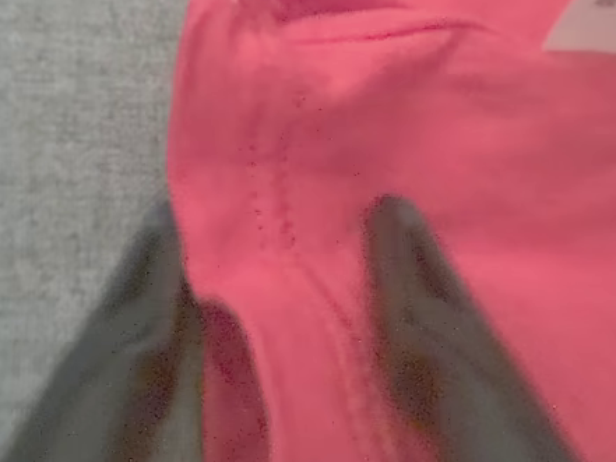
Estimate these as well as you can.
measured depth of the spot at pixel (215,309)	9.1 centimeters
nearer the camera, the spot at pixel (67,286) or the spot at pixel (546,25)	The spot at pixel (67,286)
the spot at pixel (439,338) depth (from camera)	8.1 centimeters
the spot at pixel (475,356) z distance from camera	7.8 centimeters
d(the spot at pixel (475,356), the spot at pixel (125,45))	6.5 centimeters
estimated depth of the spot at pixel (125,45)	10.0 centimeters
